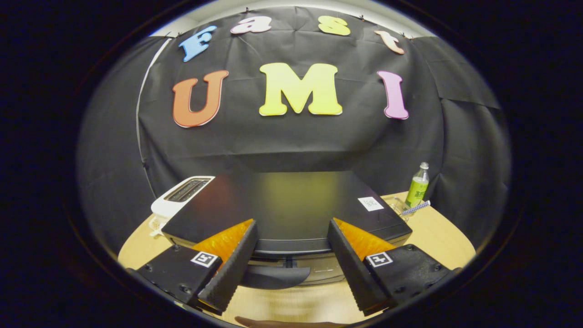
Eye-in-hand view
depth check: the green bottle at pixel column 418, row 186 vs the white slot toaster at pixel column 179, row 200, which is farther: green bottle
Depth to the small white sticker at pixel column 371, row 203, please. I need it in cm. 20.8
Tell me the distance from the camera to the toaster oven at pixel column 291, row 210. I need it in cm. 20.3
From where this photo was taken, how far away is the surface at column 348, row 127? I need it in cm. 59.6
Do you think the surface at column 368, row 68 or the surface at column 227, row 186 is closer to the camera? surface at column 227, row 186
